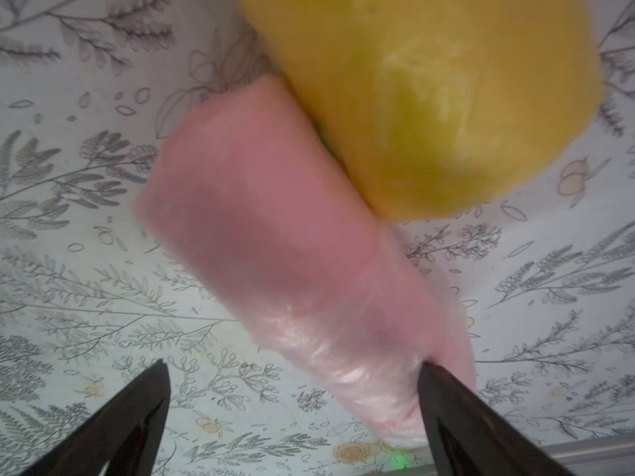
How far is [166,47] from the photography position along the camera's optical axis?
0.085 metres

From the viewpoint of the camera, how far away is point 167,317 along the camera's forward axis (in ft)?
0.461

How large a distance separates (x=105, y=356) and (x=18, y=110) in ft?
0.424

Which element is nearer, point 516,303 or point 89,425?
point 89,425

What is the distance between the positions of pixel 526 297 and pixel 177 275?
0.594ft

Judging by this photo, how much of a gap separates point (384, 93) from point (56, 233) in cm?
14.7

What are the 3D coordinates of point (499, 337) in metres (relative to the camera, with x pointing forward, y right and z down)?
(0.165, 0.103, 0.053)

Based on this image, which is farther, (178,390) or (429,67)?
(178,390)

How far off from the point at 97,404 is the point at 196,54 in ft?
0.706

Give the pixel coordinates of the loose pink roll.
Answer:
(285, 255)

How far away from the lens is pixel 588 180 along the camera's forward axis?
0.404 feet

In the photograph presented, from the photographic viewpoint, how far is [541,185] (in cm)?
12.3

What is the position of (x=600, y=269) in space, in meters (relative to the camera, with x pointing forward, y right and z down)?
(0.146, 0.137, 0.014)

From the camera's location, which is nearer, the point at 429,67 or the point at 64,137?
the point at 429,67

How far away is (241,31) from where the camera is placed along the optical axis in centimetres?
8.5

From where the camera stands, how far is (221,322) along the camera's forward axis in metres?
0.146

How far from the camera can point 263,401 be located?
18.4cm

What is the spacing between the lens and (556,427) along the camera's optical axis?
0.218 m
